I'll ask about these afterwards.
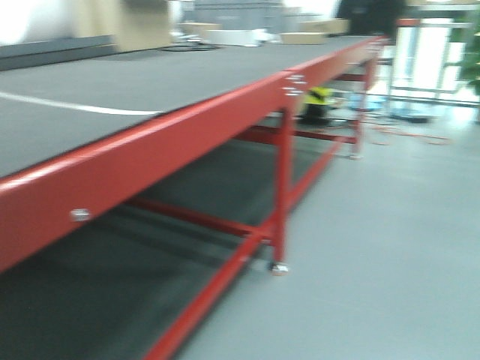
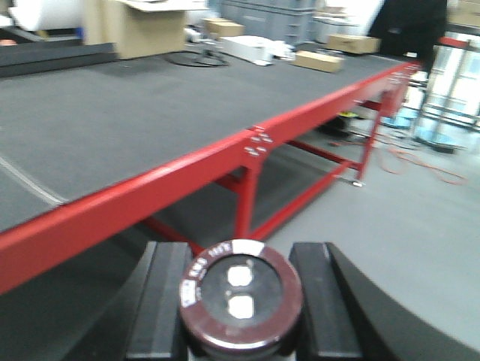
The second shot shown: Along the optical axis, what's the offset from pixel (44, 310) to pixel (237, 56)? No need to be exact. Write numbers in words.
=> fifty-four centimetres
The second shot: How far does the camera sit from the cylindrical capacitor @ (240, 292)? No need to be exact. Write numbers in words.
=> ten centimetres
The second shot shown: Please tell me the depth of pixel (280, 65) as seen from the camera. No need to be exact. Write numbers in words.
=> one hundred eighty-two centimetres
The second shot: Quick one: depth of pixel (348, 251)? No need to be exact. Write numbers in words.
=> one hundred eighty-three centimetres
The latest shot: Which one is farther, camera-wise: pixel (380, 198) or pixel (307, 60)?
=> pixel (380, 198)
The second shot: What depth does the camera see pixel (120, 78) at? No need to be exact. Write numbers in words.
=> one hundred forty centimetres
